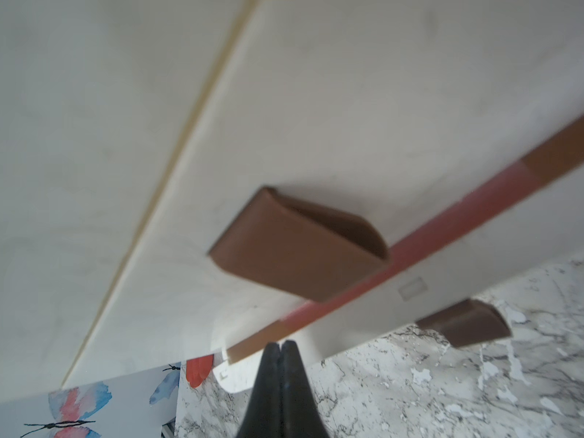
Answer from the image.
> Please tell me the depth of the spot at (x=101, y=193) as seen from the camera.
3.5 cm
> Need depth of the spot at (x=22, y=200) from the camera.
3.2 cm
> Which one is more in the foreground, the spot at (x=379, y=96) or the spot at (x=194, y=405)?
The spot at (x=379, y=96)
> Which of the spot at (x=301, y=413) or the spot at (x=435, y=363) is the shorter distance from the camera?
The spot at (x=301, y=413)
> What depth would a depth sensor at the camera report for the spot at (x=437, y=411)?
20.2 cm
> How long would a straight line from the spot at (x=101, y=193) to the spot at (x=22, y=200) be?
1.0 cm
